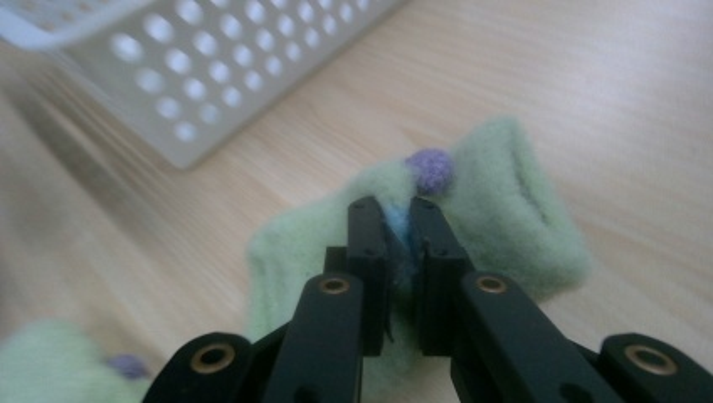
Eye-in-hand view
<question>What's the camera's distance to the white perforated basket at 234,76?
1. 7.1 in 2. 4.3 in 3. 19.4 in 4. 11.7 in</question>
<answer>1. 7.1 in</answer>
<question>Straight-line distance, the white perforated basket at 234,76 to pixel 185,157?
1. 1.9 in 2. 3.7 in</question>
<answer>1. 1.9 in</answer>
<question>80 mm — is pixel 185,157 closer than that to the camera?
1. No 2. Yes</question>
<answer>1. No</answer>
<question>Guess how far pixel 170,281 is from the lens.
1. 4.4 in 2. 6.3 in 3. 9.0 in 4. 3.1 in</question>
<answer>2. 6.3 in</answer>
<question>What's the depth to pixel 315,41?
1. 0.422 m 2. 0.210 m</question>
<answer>2. 0.210 m</answer>
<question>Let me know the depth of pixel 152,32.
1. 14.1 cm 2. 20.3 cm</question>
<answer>1. 14.1 cm</answer>
